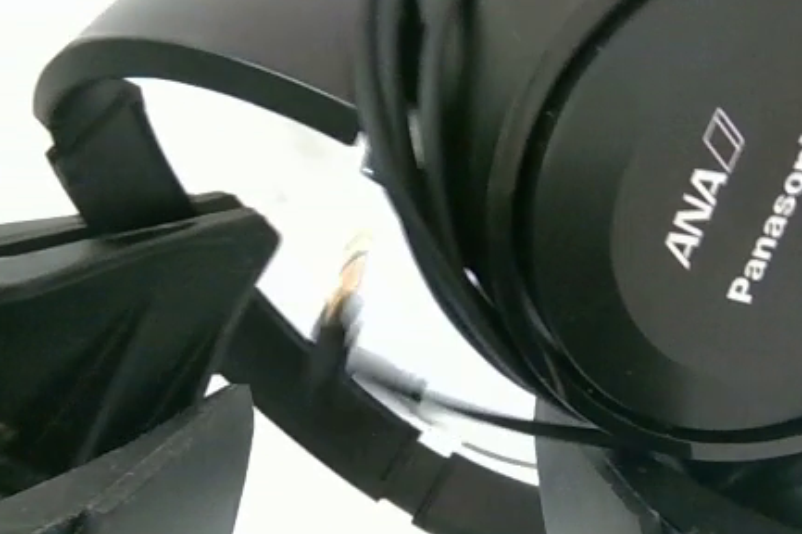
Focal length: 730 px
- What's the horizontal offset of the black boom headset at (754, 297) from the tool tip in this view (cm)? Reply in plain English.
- Measured left/right from the fingertips, the black boom headset at (754, 297) sits 4.8cm right.
